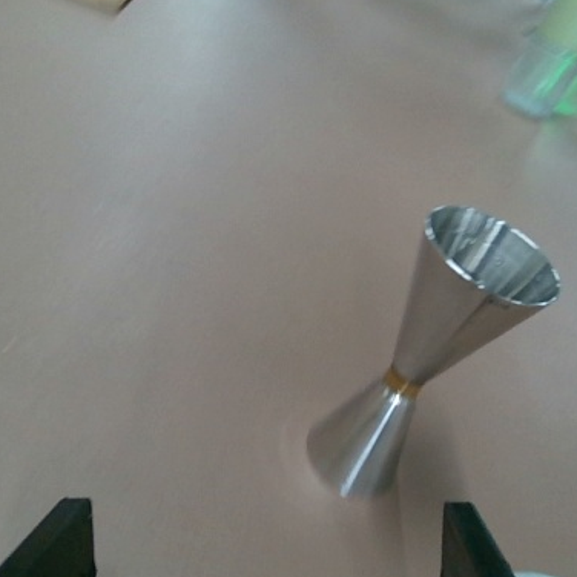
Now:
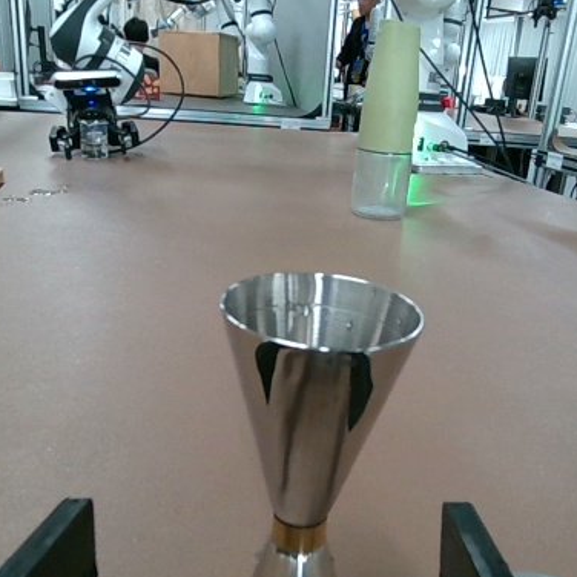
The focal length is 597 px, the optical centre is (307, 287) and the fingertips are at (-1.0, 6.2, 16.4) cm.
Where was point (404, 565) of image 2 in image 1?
[447, 439]
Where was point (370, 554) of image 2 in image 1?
[431, 418]
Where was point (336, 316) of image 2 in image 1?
[499, 258]
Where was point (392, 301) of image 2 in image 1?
[544, 267]
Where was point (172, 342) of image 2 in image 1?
[311, 179]
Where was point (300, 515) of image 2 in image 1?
[410, 373]
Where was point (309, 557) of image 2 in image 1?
[402, 401]
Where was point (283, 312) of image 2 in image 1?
[461, 237]
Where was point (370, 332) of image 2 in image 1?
[517, 282]
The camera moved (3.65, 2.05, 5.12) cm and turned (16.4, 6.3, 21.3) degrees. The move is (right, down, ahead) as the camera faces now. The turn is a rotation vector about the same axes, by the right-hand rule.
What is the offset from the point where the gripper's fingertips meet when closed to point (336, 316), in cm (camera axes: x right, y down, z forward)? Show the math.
Same point in image 1: (499, 258)
Lens distortion: small
With the camera's turn undone = (499, 258) rotated by (-16.4, -6.3, -21.3) degrees = (440, 370)
Parallax in x = 440 - 336 = 104 px
Pixels from centre = 440 - 307 = 133 px
Depth = (focal length · move right - pixels from centre · move ahead) / parallax = (597 · 3.65 - 133 · 5.12) / 104 = (2179.05 - 680.96) / 104 = 1498.09 / 104 = 14.4 cm
Right of the camera = (x - centre x) · depth / focal length = (336 - 307) · 14.4 / 597 = 0.7 cm
Down from the camera = (y - centre y) · depth / focal length = (316 - 287) · 14.4 / 597 = 0.7 cm
From the fingertips = (right, down, depth) - fingertips = (0.7, 0.7, 14.4) - (-1.0, 6.2, 16.4) = (1.7, -5.5, -2.0) cm
Between the fingers? no
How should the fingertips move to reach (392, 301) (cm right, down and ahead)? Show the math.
Same point in image 1: (544, 267)
Lens distortion: small
With the camera's turn undone = (544, 267) rotated by (-16.4, -6.3, -21.3) degrees = (483, 362)
Parallax in x = 483 - 392 = 91 px
Pixels from centre = 483 - 307 = 176 px
Depth = (focal length · move right - pixels from centre · move ahead) / parallax = (597 · 3.65 - 176 · 5.12) / 91 = (2179.05 - 901.12) / 91 = 1277.93 / 91 = 14.0 cm
Right of the camera = (x - centre x) · depth / focal length = (392 - 307) · 14.0 / 597 = 2.0 cm
Down from the camera = (y - centre y) · depth / focal length = (301 - 287) · 14.0 / 597 = 0.3 cm
From the fingertips = (right, down, depth) - fingertips = (2.0, 0.3, 14.0) - (-1.0, 6.2, 16.4) = (3.0, -5.9, -2.4) cm
Between the fingers? no
